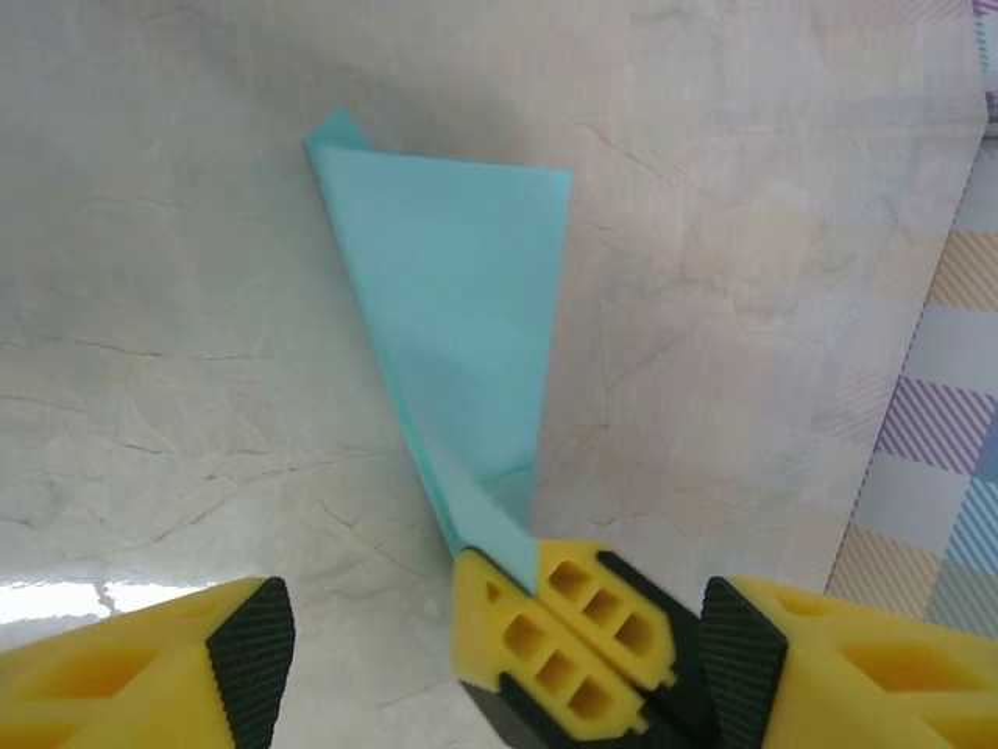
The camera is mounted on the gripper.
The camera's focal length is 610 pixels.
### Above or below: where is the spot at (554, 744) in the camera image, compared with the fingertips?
below

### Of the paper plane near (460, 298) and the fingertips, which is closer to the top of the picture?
the paper plane near (460, 298)

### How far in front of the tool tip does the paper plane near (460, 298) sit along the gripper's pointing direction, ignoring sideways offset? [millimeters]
119

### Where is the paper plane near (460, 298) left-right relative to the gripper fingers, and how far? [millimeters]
left: 10

